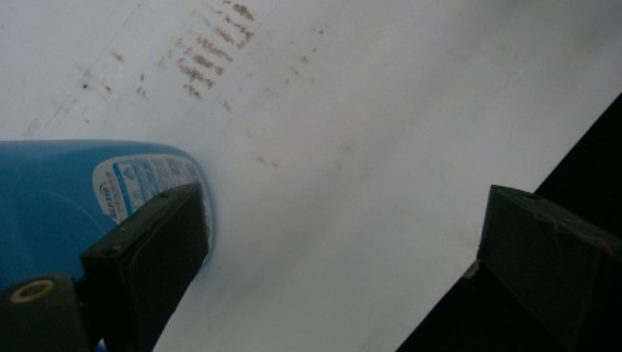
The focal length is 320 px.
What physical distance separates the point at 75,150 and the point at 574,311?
16.8cm

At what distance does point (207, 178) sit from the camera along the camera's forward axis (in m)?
0.23

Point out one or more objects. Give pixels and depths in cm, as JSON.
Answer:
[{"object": "blue bottle", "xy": [52, 191], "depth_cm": 10.8}]

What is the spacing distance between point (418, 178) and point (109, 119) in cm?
22.5

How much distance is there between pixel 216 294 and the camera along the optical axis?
231mm

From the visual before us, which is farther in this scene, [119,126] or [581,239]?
[119,126]

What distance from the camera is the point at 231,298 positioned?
23.1 cm

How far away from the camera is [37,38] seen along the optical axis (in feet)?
0.74

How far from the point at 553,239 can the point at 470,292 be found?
197 mm

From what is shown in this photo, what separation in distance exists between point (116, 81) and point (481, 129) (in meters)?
0.26

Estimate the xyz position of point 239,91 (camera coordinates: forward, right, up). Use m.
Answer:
(0.225, -0.050, 0.060)

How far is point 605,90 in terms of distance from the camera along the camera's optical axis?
0.726ft

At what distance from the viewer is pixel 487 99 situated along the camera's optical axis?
0.733 feet

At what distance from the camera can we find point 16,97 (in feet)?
0.75

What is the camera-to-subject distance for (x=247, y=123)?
0.23m

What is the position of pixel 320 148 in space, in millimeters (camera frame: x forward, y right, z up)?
(225, 7, 19)
